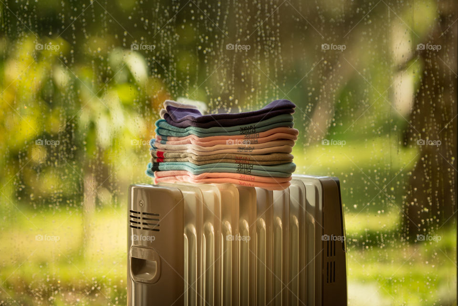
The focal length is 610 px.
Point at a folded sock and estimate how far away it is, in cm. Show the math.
Pixel: (226, 169)
Endpoints: (147, 167), (295, 169)
Size in pixels = √((295 − 147)² + (169 − 167)²) = 148 px
Real size ≈ 21.5 cm
Distance from the camera = focal length × real size ÷ size in pixels = 610 × 21.5 ÷ 148 = 88.6 cm
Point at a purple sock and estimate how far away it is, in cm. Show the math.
Pixel: (227, 118)
Endpoints: (166, 120), (293, 110)
Size in pixels = √((293 − 166)² + (120 − 110)²) = 127 px
Real size ≈ 18.8 cm
Distance from the camera = focal length × real size ÷ size in pixels = 610 × 18.8 ÷ 127 = 90.3 cm
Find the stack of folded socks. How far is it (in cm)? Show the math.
Pixel: (224, 145)
Endpoints: (151, 147), (293, 144)
Size in pixels = √((293 − 151)² + (147 − 144)²) = 142 px
Real size ≈ 20.8 cm
Distance from the camera = focal length × real size ÷ size in pixels = 610 × 20.8 ÷ 142 = 89.4 cm
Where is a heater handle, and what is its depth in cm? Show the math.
Pixel: (144, 265)
Endpoints: (138, 246), (151, 283)
Size in pixels = √((151 − 138)² + (283 − 246)²) = 39 px
Real size ≈ 5.6 cm
Distance from the camera = focal length × real size ÷ size in pixels = 610 × 5.6 ÷ 39 = 87.6 cm
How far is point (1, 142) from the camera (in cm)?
112.8
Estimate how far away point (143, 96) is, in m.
1.138
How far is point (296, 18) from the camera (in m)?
1.144
